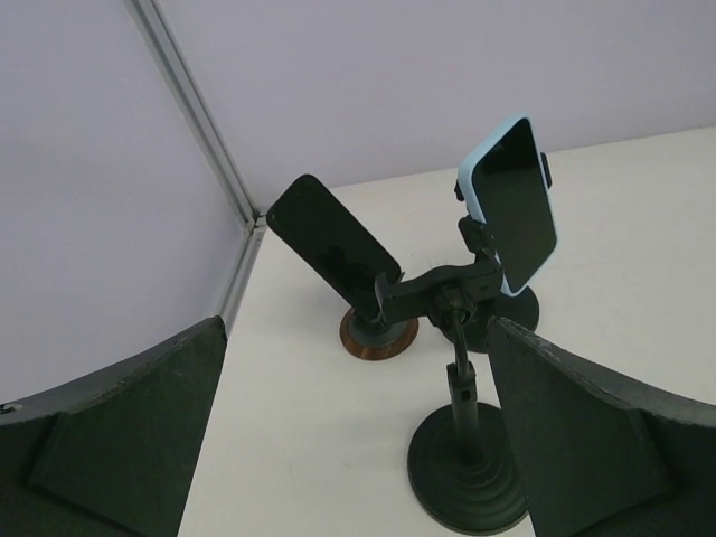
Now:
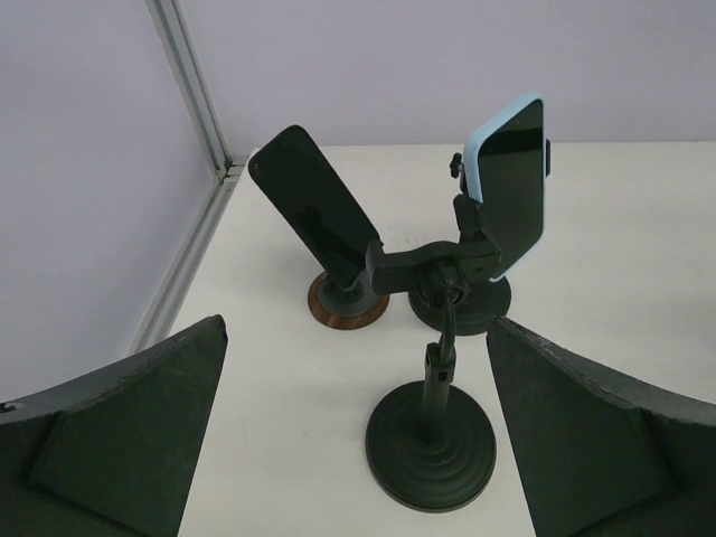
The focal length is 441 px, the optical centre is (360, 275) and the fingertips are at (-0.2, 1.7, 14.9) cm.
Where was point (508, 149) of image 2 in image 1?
[501, 169]
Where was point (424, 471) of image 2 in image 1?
[468, 493]
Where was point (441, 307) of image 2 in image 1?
[450, 328]
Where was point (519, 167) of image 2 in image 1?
[518, 184]
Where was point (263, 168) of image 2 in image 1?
[279, 218]
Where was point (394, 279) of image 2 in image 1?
[402, 307]
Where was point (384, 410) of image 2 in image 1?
[422, 435]
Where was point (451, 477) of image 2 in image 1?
[496, 497]
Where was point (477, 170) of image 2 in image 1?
[473, 193]
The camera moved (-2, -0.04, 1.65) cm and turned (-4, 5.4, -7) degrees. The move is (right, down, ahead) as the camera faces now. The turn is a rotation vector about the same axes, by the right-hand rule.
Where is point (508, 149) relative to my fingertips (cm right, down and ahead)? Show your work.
Match in image 1: (501, 169)
Lens distortion: small
With the camera's turn undone = (501, 169) rotated by (4, -5.4, 7) degrees = (472, 155)
Parallax in x = 472 − 508 = -36 px
Pixels from centre = 472 − 360 = 112 px
Depth = (focal length × move right − pixels from centre × move ahead) / parallax = (441 × (-2) − 112 × 1.65) / (-36) = (-882 − 184.8) / (-36) = -1066.8 / (-36) = 29.6 cm
Right of the camera = (x − centre x) × depth / focal length = (508 − 360) × 29.6 / 441 = 9.9 cm
Down from the camera = (y − centre y) × depth / focal length = (149 − 275) × 29.6 / 441 = -8.5 cm
Offset = (right, down, depth) − fingertips = (9.9, -8.5, 29.6) − (-0.2, 1.7, 14.9) = (10.1, -10.2, 14.7) cm
Between the fingers? no
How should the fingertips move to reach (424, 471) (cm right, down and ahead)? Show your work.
Match in image 1: (468, 493)
Lens distortion: small
With the camera's turn undone = (468, 493) rotated by (4, -5.4, 7) degrees = (398, 461)
Parallax in x = 398 − 424 = -26 px
Pixels from centre = 398 − 360 = 38 px
Depth = (focal length × move right − pixels from centre × move ahead) / parallax = (441 × (-2) − 38 × 1.65) / (-26) = (-882 − 62.7) / (-26) = -944.7 / (-26) = 36.3 cm
Right of the camera ≈ 5.3 cm
Down from the camera ≈ 16.3 cm
Offset = (right, down, depth) − fingertips = (5.3, 16.3, 36.3) − (-0.2, 1.7, 14.9) = (5.5, 14.6, 21.4) cm
Between the fingers? no
